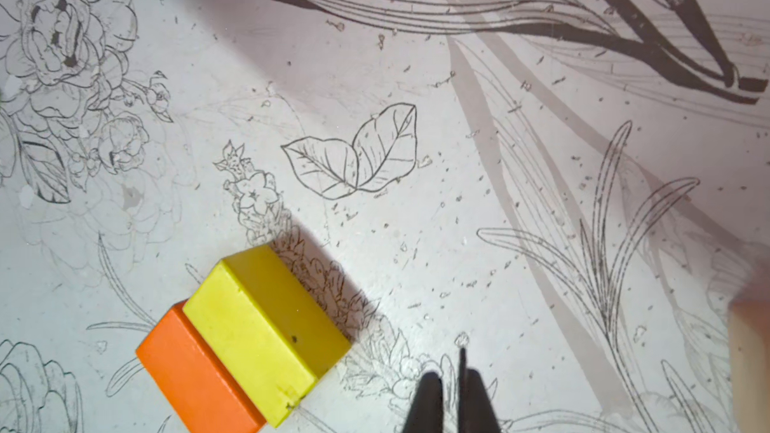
If the camera were level and pointing due south, would the orange block at (x=202, y=392) be toward the west or east? -> east
From the camera's own point of view, is the orange block at (x=202, y=392) toward its left or right? -> left
Reading the picture as a north-up map, is the orange block at (x=202, y=392) further south than the yellow block at (x=257, y=318)? -> yes
Imagine wiping the image blank with a sideways stroke beginning at the left border. Does the yellow block at (x=257, y=318) vanish ahead of the centre point? -> yes
